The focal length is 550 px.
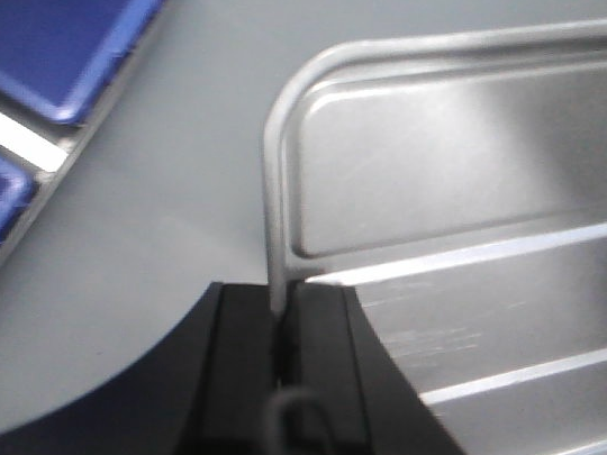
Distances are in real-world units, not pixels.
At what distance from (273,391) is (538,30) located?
90 millimetres

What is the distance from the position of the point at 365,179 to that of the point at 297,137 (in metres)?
0.02

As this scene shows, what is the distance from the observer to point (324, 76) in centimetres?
11.4

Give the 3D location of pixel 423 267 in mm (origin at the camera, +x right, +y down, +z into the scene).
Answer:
(30, 10, 144)

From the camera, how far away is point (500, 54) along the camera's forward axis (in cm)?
11.7

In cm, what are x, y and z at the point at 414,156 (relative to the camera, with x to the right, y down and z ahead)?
(2.5, -1.6, 12.5)

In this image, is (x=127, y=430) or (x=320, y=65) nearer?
(x=127, y=430)

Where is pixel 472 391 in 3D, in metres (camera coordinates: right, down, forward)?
(0.050, 0.049, 0.172)

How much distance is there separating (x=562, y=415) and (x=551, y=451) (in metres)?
0.02

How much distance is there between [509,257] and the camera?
0.490 ft

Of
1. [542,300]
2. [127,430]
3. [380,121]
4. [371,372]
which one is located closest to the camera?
[127,430]

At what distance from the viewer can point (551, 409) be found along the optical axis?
0.19 metres

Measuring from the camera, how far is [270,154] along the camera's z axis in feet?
0.37

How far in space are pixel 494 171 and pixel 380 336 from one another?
5.2 cm

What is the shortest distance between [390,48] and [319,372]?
66 mm

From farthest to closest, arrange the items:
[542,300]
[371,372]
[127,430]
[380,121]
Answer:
[542,300] → [380,121] → [371,372] → [127,430]

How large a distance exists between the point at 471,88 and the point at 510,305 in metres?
0.07

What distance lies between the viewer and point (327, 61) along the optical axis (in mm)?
112

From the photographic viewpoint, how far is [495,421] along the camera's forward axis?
182 mm

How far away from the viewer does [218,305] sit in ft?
0.36

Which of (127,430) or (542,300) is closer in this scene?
(127,430)

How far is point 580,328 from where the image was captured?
6.69 inches

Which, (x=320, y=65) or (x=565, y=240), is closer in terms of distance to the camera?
(x=320, y=65)
